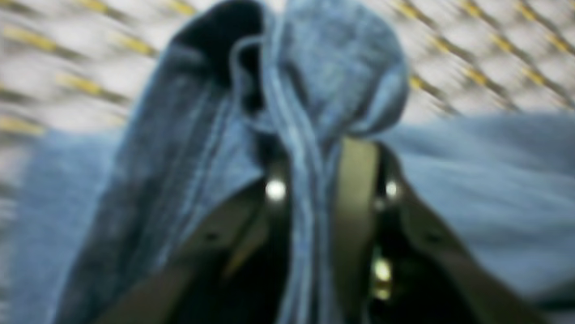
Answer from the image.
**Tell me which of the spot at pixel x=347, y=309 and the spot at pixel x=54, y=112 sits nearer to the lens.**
The spot at pixel x=347, y=309, I think.

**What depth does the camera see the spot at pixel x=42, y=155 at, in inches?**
Roughly 7.4in.

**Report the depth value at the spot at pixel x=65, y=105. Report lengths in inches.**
That's 7.7in.

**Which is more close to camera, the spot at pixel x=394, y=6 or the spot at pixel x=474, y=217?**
I'd say the spot at pixel x=474, y=217.

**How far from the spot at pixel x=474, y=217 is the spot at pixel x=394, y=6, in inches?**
My estimate is 4.7in.

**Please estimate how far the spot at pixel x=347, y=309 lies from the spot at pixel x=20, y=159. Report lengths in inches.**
6.0in or so.

